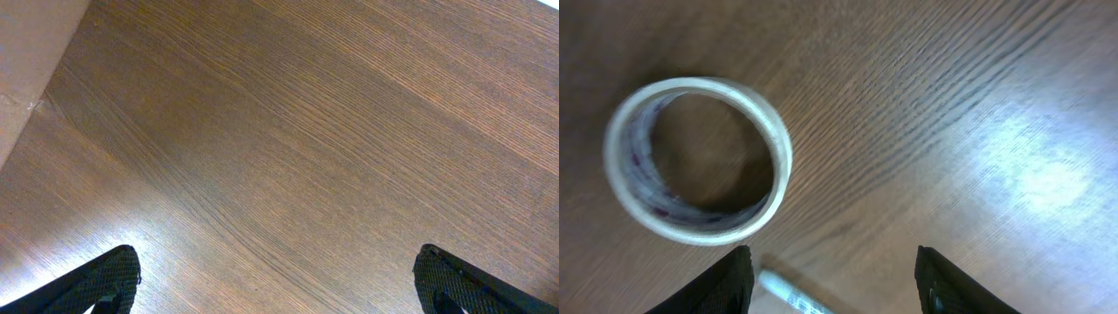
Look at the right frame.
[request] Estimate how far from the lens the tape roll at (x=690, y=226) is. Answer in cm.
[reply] 16.0 centimetres
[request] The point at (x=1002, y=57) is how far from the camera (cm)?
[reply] 16.0 centimetres
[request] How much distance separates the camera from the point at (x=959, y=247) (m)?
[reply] 0.197 metres
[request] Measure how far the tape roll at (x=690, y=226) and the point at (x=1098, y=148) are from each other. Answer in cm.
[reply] 25.5 centimetres
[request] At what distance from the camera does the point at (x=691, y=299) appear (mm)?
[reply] 60 millimetres
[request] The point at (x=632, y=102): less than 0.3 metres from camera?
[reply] yes
